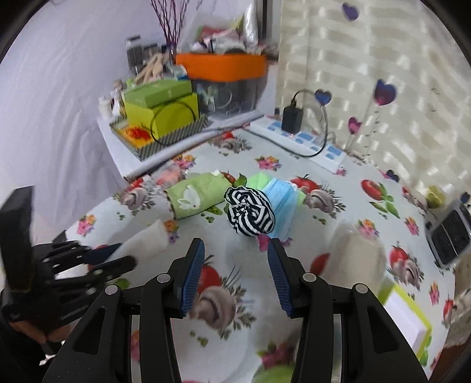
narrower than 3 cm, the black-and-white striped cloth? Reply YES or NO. NO
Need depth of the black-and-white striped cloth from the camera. It's 23.9 cm away.
